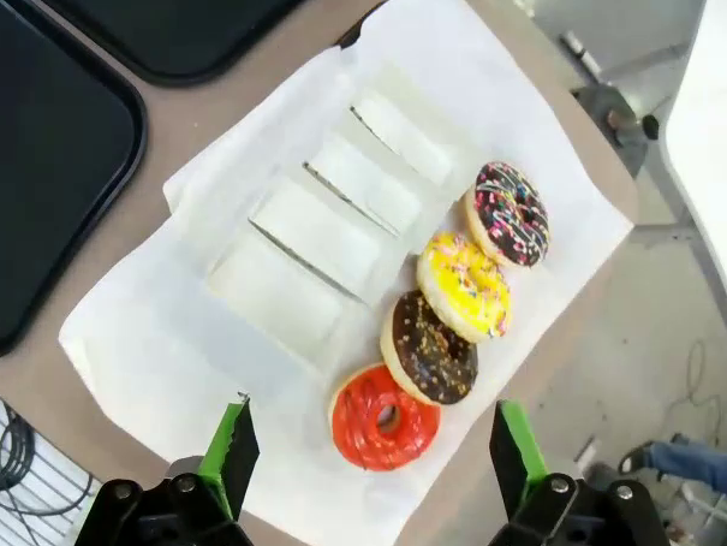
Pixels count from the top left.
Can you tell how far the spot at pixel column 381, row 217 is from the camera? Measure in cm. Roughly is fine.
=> 34 cm.
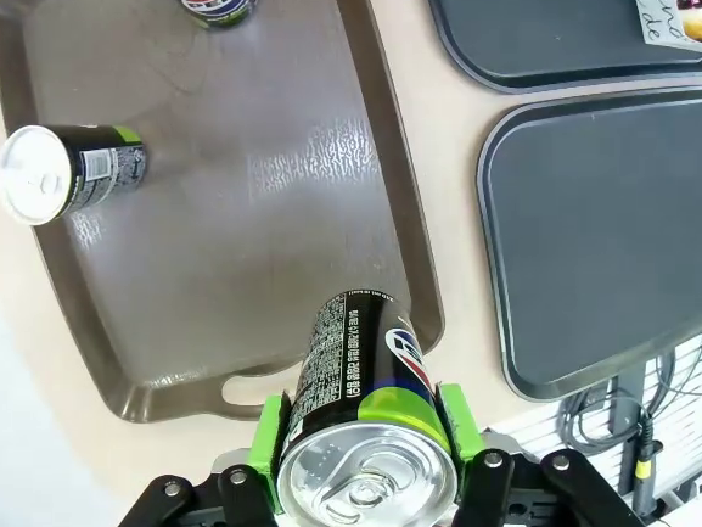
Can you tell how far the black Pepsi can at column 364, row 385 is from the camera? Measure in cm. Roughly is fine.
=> 12 cm.
